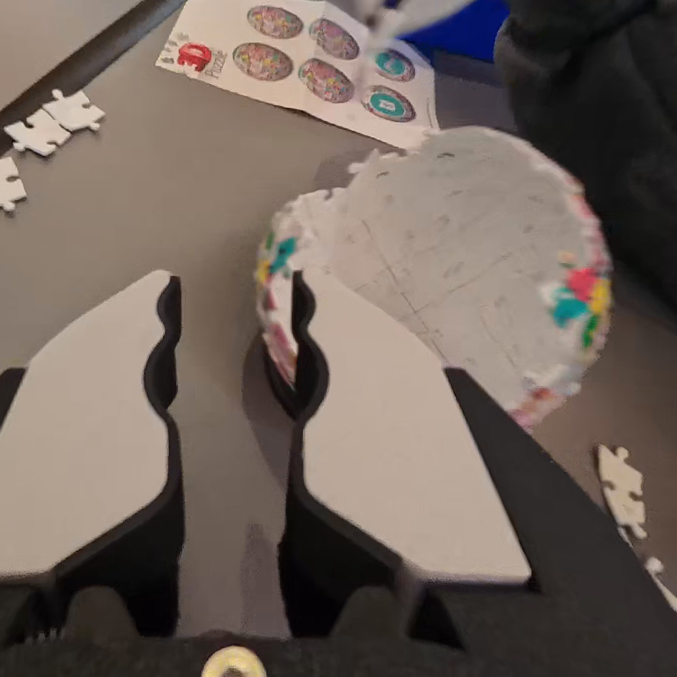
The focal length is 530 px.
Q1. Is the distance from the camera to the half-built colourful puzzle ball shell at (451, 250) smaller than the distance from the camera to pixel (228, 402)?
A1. Yes

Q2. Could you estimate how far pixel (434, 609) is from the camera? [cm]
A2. About 6.6 centimeters

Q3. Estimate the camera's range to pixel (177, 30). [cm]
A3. About 36.5 centimeters

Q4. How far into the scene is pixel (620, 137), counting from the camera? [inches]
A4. About 13.6 inches

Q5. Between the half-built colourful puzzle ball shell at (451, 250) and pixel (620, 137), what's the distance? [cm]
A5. About 22.1 centimeters

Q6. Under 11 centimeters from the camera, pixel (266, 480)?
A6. No

